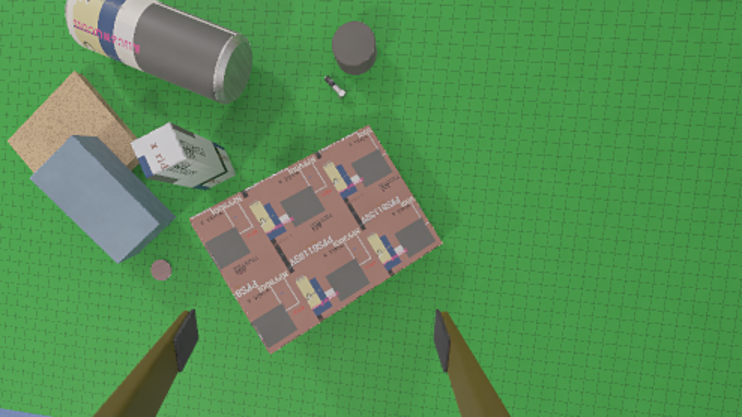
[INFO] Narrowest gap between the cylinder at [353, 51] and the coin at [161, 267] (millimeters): 215
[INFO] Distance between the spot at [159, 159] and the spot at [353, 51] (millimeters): 163
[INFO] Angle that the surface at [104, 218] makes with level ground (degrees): 12
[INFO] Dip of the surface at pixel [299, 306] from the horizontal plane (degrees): 24
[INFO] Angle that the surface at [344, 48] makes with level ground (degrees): 0
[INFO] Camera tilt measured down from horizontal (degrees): 86
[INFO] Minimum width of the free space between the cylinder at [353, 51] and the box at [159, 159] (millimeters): 114
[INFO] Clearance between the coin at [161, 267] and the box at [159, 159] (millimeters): 69
